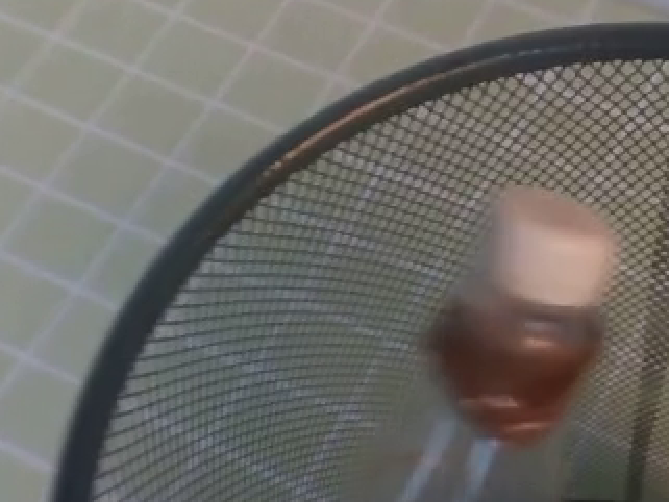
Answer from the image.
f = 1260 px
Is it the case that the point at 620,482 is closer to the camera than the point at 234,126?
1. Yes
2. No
1.
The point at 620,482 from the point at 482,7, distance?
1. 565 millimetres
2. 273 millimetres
2.
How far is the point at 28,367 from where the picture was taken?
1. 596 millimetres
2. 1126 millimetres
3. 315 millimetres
1.
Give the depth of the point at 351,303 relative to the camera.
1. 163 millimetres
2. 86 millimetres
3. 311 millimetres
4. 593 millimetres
4.
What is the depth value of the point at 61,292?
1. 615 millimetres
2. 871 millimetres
1.
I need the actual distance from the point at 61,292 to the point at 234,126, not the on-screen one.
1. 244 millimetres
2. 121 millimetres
2.
